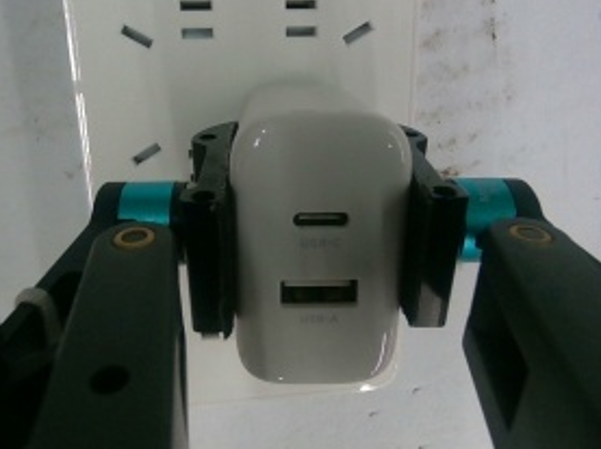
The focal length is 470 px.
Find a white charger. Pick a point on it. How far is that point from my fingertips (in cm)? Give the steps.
Where the fingertips would meet: at (303, 215), depth ≈ 11.2 cm
White charger: at (320, 172), depth ≈ 8.3 cm
Ahead = object depth - fingertip depth = 8.3 - 11.2 = -2.9 cm
Right of the fingertips ≈ 0.1 cm
Down from the fingertips ≈ -0.9 cm
Straight-line distance = √(ahead² + right² + down²) = √((-2.9)² + 0.1² + (-0.9)²) = 3.0 cm
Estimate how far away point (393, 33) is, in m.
0.119
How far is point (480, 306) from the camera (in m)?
0.077
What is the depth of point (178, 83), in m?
0.116
